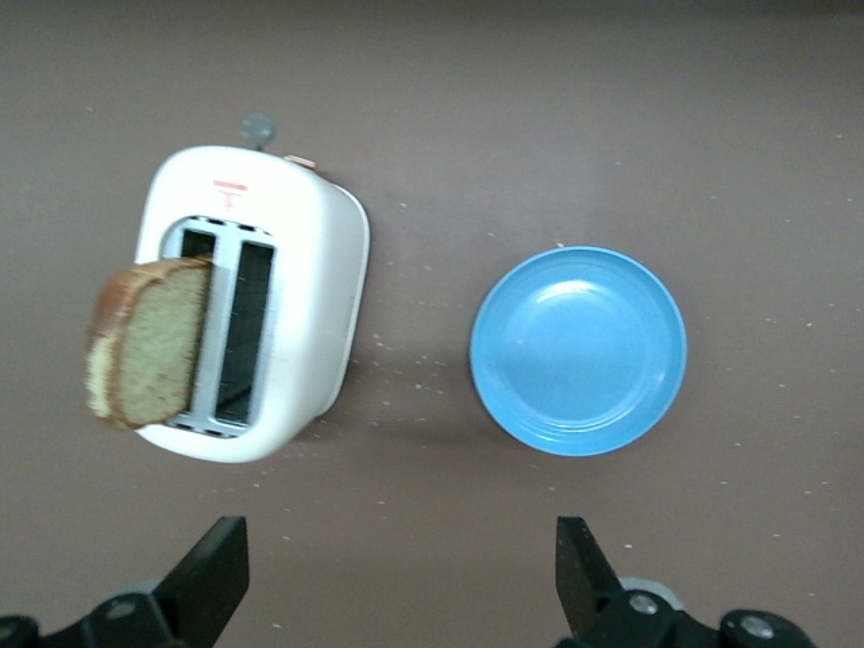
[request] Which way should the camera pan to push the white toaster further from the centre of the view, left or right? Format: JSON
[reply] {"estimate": "right"}
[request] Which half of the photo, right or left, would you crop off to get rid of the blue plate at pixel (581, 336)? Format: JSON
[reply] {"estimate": "right"}
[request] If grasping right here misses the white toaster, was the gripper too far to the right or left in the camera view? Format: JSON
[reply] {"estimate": "right"}
